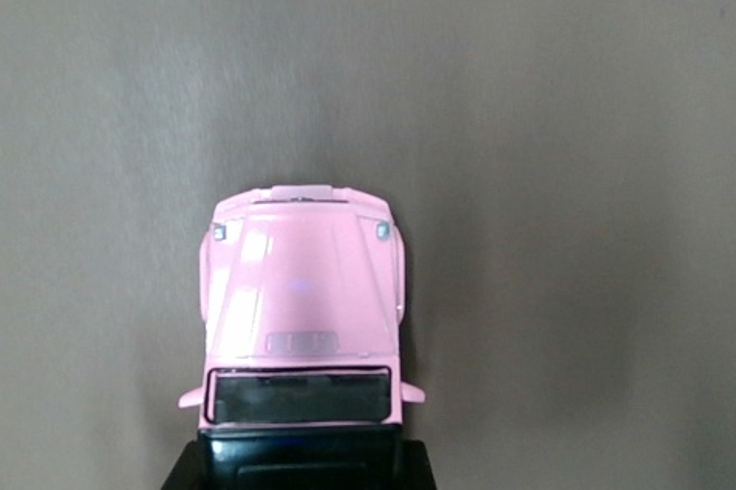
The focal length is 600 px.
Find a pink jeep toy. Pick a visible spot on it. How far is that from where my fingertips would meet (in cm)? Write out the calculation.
Where the fingertips would meet: at (304, 471), depth ≈ 16.4 cm
Pink jeep toy: at (300, 262), depth ≈ 14.8 cm
Forward = object depth - fingertip depth = 14.8 - 16.4 = -1.6 cm
Right of the fingertips ≈ 0.0 cm
Down from the fingertips ≈ -5.8 cm
Distance = √(forward² + right² + down²) = √((-1.6)² + 0.0² + (-5.8)²) = 6.0 cm
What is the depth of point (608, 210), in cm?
17.3
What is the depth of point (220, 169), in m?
0.17
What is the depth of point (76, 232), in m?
0.17
